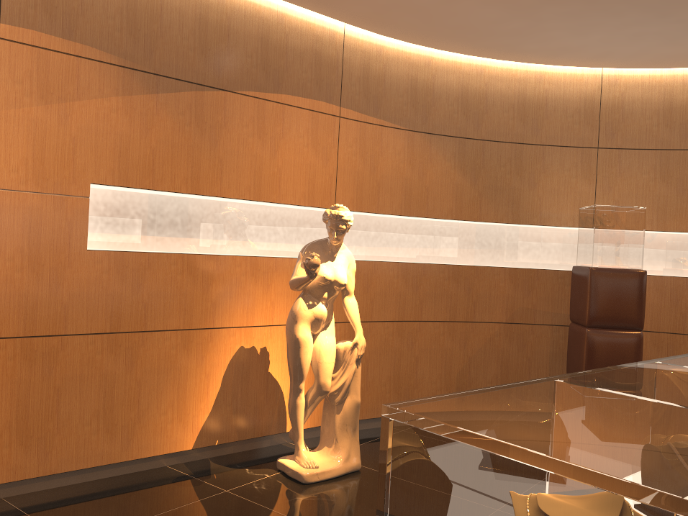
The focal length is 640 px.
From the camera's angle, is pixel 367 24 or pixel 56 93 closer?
pixel 56 93

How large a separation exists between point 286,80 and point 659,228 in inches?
143

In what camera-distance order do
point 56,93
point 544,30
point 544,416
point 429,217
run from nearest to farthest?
1. point 544,416
2. point 56,93
3. point 544,30
4. point 429,217

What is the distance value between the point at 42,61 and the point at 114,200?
0.89 m

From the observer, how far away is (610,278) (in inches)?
200

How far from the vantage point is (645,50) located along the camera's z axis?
5270 millimetres

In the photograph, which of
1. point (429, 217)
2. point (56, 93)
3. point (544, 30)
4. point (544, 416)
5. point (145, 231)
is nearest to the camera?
point (544, 416)

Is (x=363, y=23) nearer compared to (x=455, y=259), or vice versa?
(x=363, y=23)

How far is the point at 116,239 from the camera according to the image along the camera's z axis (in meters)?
3.98

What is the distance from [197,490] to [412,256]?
268cm

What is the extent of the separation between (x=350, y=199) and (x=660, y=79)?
3112 mm

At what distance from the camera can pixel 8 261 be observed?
3.58 metres

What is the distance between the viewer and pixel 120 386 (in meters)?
4.04

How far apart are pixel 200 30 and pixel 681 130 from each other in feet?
14.1

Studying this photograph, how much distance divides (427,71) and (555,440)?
491cm

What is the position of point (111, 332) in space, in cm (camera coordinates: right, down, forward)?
(-146, 46, 399)

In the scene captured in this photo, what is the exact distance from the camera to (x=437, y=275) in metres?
5.72

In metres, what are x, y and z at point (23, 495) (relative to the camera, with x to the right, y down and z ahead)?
(-1.87, 1.39, 3.73)

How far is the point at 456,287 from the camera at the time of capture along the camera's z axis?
19.0ft

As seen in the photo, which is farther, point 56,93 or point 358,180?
point 358,180

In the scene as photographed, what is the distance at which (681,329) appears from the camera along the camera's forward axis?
19.0ft

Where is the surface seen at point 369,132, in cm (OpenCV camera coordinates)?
(21, -105, 533)

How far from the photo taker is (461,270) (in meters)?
5.80
